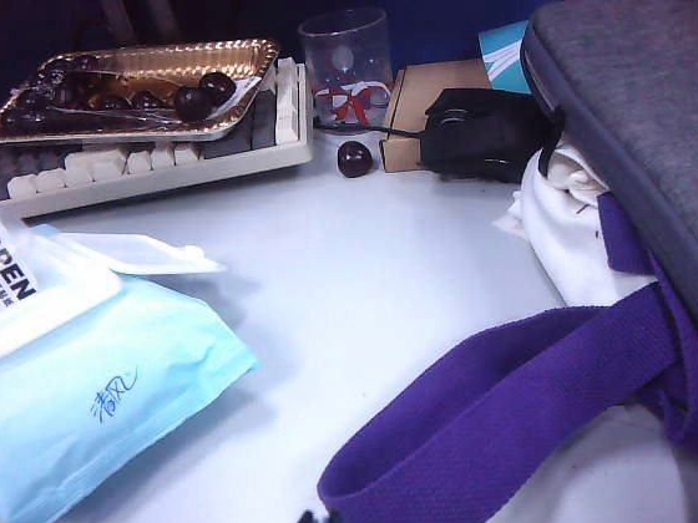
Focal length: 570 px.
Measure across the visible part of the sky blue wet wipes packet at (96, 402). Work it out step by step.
True size: about 6.9 cm
Endpoints: (46, 335), (136, 454)
Size in pixels = sqrt((136 - 46)^2 + (454 - 335)^2) = 149 px
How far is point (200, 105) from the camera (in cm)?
44.1
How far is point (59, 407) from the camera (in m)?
0.23
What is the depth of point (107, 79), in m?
0.52
